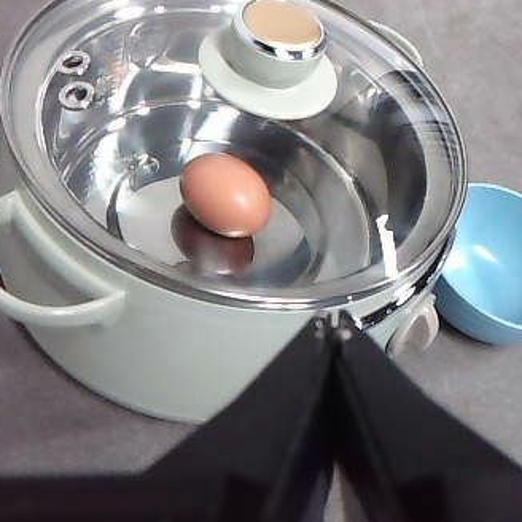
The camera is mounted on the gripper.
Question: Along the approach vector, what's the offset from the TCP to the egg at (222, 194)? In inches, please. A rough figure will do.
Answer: 11 in

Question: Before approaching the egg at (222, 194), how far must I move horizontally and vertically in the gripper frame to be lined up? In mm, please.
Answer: 63 mm left; 76 mm down

